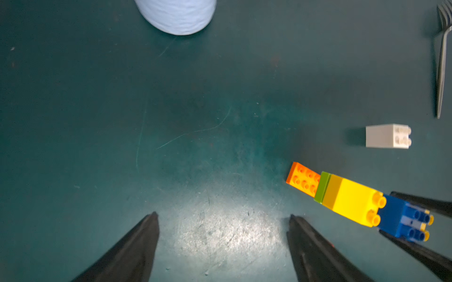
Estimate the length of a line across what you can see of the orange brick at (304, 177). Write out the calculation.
Actual span ~ 3.2 cm
Endpoints: (298, 189), (309, 169)
Span in the image = sqrt((309 - 298)**2 + (189 - 169)**2) = 23 px
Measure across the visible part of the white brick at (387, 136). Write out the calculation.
Actual span ~ 3.4 cm
Endpoints: (387, 148), (388, 124)
Span in the image = sqrt((388 - 387)**2 + (148 - 124)**2) = 24 px
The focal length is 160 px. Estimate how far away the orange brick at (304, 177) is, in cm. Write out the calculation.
Depth = focal length * actual span / span in the image = 160 * 3.2 / 23 = 22.3 cm
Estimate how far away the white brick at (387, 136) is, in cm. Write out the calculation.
Depth = focal length * actual span / span in the image = 160 * 3.4 / 24 = 22.7 cm
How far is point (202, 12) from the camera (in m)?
0.180
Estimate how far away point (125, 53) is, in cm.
19.2
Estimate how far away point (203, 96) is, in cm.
21.0
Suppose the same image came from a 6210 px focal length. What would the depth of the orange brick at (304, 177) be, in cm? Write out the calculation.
Depth = focal length * actual span / span in the image = 6210 * 3.2 / 23 = 864.0 cm
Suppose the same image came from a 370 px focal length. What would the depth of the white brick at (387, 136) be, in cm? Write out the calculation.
Depth = focal length * actual span / span in the image = 370 * 3.4 / 24 = 52.4 cm
